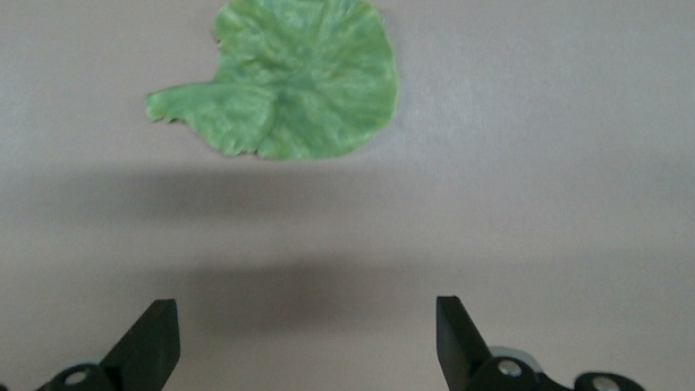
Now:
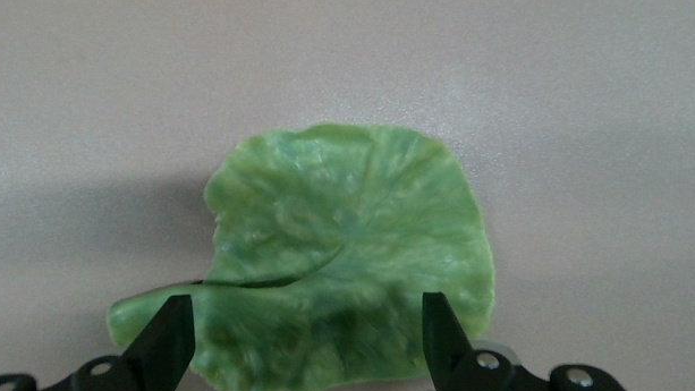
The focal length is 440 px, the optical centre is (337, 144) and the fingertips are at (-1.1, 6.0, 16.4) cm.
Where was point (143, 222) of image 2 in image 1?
[171, 43]
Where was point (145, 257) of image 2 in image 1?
[171, 67]
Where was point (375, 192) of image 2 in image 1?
[325, 34]
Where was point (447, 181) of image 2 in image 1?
[370, 27]
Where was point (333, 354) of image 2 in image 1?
[289, 134]
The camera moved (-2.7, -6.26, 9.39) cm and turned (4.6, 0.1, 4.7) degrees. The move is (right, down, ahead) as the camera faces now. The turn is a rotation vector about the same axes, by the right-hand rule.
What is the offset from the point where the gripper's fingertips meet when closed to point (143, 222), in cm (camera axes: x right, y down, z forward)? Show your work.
In image 1: (171, 43)
Lens distortion: small
Corrected for the turn = (171, 43) rotated by (-4.6, -0.1, -4.7) degrees = (166, 93)
Shift in y = 93 - 222 = -129 px
Pixels from centre = 93 - 144 = -51 px
Depth = (focal length * move down - pixels from centre * move ahead) / shift = (440 * (-6.26) - (-51) * 9.39) / (-129) = (-2754.4 - (-478.89)) / (-129) = -2275.51 / (-129) = 17.6 cm
Right of the camera = (x - centre x) * depth / focal length = (143 - 337) * 17.6 / 440 = -7.8 cm
Down from the camera = (y - centre y) * depth / focal length = (222 - 144) * 17.6 / 440 = 3.1 cm
Offset = (right, down, depth) - fingertips = (-7.8, 3.1, 17.6) - (-1.1, 6.0, 16.4) = (-6.7, -2.9, 1.2) cm
Between the fingers? no
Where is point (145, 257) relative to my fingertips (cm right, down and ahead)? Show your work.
In image 1: (171, 67)
Lens distortion: small
Corrected for the turn = (171, 67) rotated by (-4.6, -0.1, -4.7) degrees = (167, 117)
Shift in y = 117 - 257 = -140 px
Pixels from centre = 117 - 144 = -27 px
Depth = (focal length * move down - pixels from centre * move ahead) / shift = (440 * (-6.26) - (-27) * 9.39) / (-140) = (-2754.4 - (-253.53)) / (-140) = -2500.87 / (-140) = 17.9 cm
Right of the camera = (x - centre x) * depth / focal length = (145 - 337) * 17.9 / 440 = -7.8 cm
Down from the camera = (y - centre y) * depth / focal length = (257 - 144) * 17.9 / 440 = 4.6 cm
Offset = (right, down, depth) - fingertips = (-7.8, 4.6, 17.9) - (-1.1, 6.0, 16.4) = (-6.7, -1.4, 1.5) cm
Between the fingers? no
